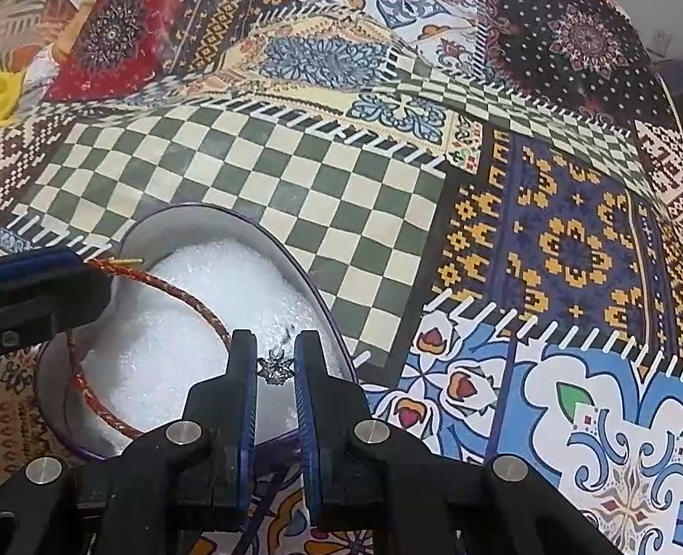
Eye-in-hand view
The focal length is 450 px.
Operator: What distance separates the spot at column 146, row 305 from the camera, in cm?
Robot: About 14.3 centimetres.
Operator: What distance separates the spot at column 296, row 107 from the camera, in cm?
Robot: About 22.1 centimetres.
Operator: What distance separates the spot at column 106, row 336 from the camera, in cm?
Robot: About 13.3 centimetres.
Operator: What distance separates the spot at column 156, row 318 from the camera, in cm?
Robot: About 14.1 centimetres.
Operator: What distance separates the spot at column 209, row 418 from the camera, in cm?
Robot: About 8.4 centimetres.
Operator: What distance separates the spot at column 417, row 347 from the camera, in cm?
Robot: About 17.2 centimetres.
